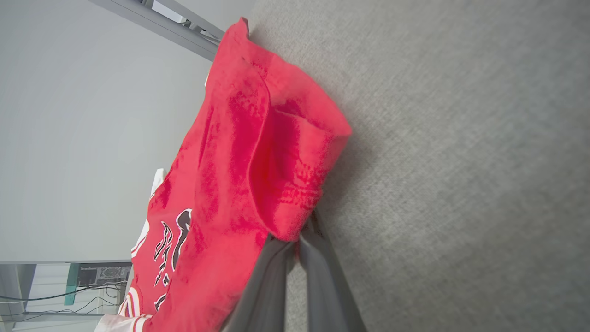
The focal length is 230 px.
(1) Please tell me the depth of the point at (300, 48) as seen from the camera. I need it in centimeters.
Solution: 14.6 cm
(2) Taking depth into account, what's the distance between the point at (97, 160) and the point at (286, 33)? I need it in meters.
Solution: 0.662 m
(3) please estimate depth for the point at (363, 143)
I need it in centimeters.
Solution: 9.9 cm
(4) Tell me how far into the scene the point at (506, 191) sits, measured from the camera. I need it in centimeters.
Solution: 6.2 cm
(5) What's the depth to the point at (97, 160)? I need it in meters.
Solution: 0.582 m
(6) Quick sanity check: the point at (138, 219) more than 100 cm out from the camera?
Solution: no
